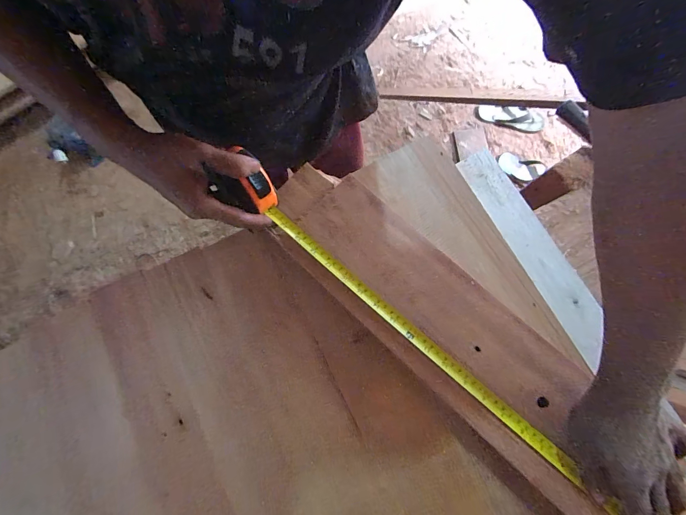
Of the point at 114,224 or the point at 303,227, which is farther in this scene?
the point at 114,224

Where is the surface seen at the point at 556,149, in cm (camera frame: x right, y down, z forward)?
(82.4, -41.7, 124.1)

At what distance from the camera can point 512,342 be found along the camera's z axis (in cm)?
37.7

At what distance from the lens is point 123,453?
0.386 m

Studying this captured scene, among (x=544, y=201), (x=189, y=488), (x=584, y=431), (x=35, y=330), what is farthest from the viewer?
(x=35, y=330)

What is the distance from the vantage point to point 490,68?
1.332m

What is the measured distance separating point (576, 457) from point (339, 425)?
0.254 meters

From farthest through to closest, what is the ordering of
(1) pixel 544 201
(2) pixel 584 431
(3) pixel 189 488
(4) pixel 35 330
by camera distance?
(4) pixel 35 330 → (1) pixel 544 201 → (3) pixel 189 488 → (2) pixel 584 431

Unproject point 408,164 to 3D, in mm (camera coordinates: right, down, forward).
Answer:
(95, -135, 464)

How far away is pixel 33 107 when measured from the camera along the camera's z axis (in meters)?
1.271

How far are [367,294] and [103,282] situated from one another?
125.5 centimetres

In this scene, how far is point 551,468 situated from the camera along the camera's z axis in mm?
342

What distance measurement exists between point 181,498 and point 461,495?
0.326m

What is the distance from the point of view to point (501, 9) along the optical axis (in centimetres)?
134.0

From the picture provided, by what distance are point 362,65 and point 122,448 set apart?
604 mm

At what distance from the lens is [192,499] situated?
0.373 meters

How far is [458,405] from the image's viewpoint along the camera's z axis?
36.3 centimetres

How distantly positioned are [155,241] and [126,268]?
145 millimetres

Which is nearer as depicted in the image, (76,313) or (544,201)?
(544,201)

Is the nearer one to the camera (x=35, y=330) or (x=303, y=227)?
(x=303, y=227)

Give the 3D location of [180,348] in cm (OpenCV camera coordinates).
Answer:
(-21.1, 11.9, 41.8)

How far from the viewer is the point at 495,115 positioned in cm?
127.5

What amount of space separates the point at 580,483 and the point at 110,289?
0.598m
